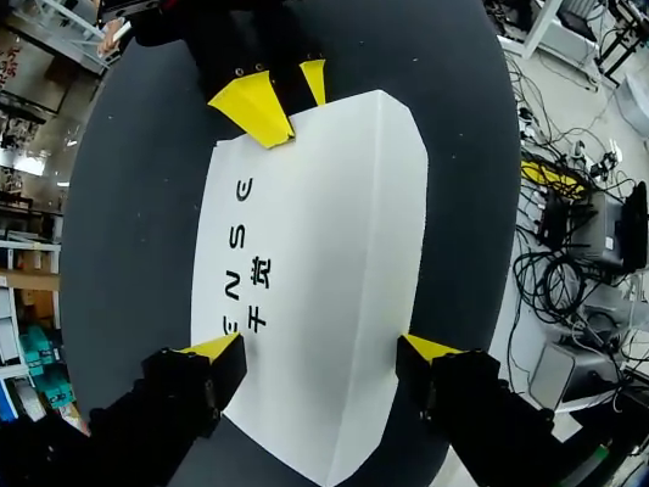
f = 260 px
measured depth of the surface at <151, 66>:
27 centimetres.
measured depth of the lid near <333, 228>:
10 centimetres.
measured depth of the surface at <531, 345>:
66 centimetres.
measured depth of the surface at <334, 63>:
20 centimetres.
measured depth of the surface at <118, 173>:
26 centimetres.
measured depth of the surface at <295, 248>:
11 centimetres.
